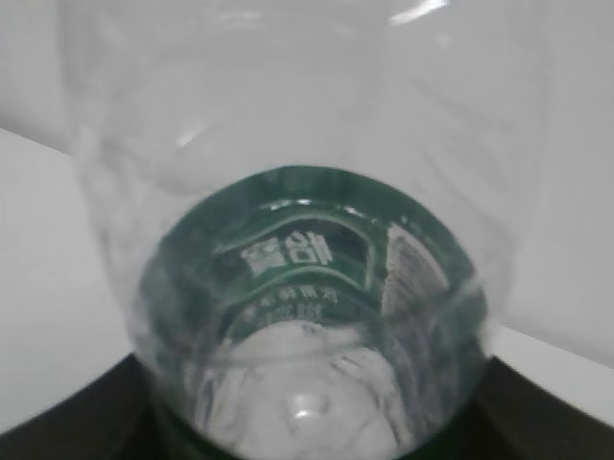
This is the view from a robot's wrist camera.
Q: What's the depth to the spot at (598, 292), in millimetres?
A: The camera is 396 mm from the spot at (598, 292).
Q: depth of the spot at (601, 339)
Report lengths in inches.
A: I'd estimate 16.1 in.
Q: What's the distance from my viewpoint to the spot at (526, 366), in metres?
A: Estimated at 0.368 m.
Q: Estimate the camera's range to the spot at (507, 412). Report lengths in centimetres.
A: Close to 6.9 cm.
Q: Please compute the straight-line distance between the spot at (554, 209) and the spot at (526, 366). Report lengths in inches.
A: My estimate is 5.0 in.
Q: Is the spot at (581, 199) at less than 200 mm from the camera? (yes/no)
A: no
